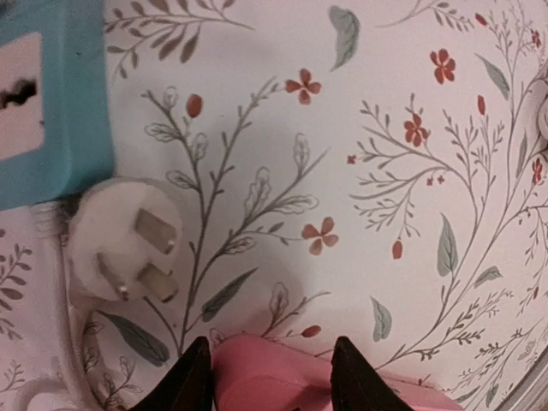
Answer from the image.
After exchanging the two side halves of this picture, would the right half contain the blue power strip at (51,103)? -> yes
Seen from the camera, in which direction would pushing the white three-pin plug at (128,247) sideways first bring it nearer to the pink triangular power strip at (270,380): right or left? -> right
